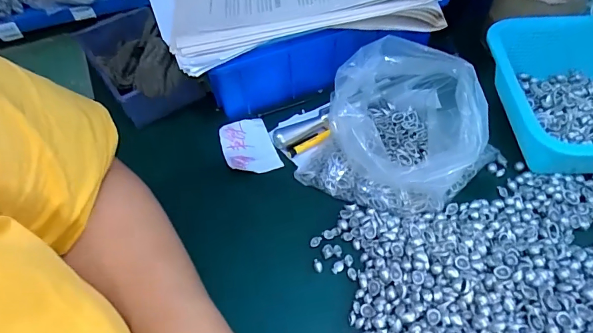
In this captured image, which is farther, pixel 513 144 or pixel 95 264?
pixel 513 144

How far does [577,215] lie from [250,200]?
308 mm

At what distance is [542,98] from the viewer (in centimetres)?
45.4

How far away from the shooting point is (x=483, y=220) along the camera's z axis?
0.374 metres

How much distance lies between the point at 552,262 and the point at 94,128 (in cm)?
37.1

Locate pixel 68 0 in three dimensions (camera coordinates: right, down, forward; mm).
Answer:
(-1100, -800, 2054)

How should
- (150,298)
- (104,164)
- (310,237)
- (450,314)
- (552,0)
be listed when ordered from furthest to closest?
1. (552,0)
2. (310,237)
3. (450,314)
4. (104,164)
5. (150,298)

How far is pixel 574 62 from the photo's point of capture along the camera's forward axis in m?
0.471

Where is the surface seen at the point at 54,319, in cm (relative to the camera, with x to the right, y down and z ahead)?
(-11.0, 6.9, 19.5)

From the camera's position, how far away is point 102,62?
47.6 cm

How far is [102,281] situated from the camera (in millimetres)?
263

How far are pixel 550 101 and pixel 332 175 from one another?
0.863 feet

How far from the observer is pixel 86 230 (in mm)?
276

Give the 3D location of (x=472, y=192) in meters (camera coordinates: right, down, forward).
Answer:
(0.176, 0.026, 0.410)

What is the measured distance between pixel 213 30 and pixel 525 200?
1.122 feet

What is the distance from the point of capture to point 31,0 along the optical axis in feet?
6.810

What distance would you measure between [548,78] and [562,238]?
0.212 meters

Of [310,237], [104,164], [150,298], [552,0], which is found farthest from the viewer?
[552,0]

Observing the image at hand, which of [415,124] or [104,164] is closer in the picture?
[104,164]

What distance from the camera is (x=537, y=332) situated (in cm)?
31.2

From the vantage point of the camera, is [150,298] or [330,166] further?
[330,166]

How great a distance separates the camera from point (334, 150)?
1.394 feet

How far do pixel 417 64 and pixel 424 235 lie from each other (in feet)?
0.559
